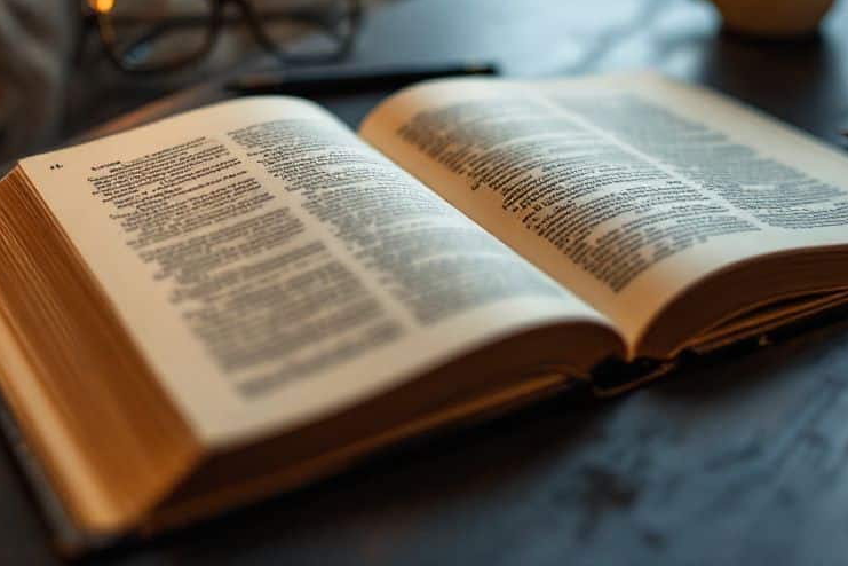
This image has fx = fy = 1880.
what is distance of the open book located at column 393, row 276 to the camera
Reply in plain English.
Seen from the camera, the open book located at column 393, row 276 lies at a depth of 553 mm.
